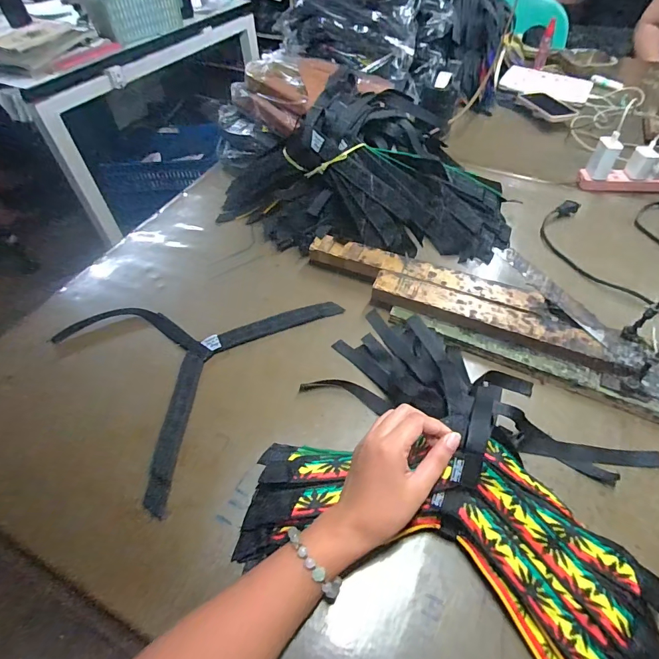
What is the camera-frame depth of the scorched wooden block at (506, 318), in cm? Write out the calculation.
Edge pixels: (374, 281), (644, 361)
Actual size parallel to the image plane ≈ 35.9 cm
Apparent size = √((644 − 374)² + (361 − 281)²) = 282 px
Focal length ≈ 400 px
Distance from the camera = focal length × actual size ÷ apparent size = 400 × 35.9 ÷ 282 = 50.9 cm
